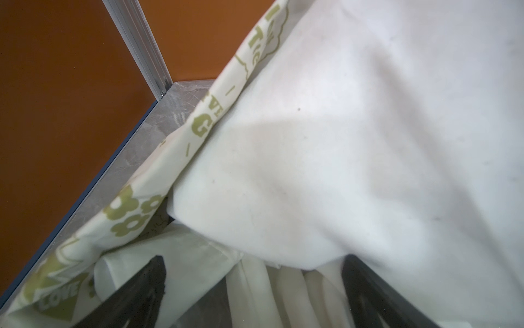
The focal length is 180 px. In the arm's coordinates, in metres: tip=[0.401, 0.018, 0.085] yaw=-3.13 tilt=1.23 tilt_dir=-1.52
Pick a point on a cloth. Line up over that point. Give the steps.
Cloth: at (363, 154)
Going straight down, the gripper lands at: (258, 278)
Gap right in the image ≈ 0.046 m
Gap up in the image ≈ 0.019 m
Image right, in the arm's axes = (cos(yaw), sin(yaw)) = (cos(-3.13), sin(-3.13)) = (-1.000, -0.012)
Image up, in the arm's axes = (-sin(yaw), cos(yaw)) = (0.012, -1.000)
Move = gap right × image right + gap up × image up = 0.046 × (-1.000, -0.012) + 0.019 × (0.012, -1.000) = (-0.046, -0.020) m
New position = tip + move = (0.401, 0.018) + (-0.046, -0.020) = (0.355, -0.002) m
Length of the move = √((-0.046)² + (-0.020)²) = 0.050 m
Already lined up (within 0.02 m)? 0.050 ≥ 0.02, so no
